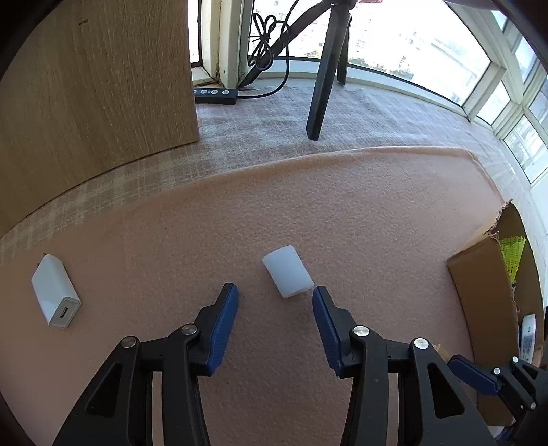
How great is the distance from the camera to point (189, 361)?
2.39 inches

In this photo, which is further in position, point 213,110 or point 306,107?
point 306,107

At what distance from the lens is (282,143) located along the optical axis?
0.19m

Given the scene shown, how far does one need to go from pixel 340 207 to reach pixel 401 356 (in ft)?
0.40

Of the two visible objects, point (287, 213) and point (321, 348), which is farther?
point (287, 213)

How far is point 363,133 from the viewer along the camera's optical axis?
0.22 meters

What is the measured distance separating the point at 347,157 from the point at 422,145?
0.17 m

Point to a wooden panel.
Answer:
(95,96)

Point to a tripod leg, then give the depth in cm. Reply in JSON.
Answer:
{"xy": [322, 85], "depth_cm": 16.5}

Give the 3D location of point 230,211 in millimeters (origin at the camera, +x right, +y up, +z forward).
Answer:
(-32, 16, 147)

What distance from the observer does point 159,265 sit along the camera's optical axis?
12.3 centimetres

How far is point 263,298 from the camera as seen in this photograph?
0.12m

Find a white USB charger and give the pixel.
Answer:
[56, 300]

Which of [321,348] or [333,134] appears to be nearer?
[321,348]

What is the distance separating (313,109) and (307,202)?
0.10 meters

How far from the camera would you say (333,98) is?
9.97 inches

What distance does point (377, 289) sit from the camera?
13.6 cm

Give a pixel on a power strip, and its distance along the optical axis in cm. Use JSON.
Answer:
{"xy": [215, 96], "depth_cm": 20.5}

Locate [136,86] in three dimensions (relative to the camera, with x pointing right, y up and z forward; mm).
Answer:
(-113, 118, 111)

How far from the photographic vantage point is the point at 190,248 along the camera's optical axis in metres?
0.13

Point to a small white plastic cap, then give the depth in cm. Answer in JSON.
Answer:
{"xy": [287, 276], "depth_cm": 12.2}

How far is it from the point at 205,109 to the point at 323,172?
154 mm
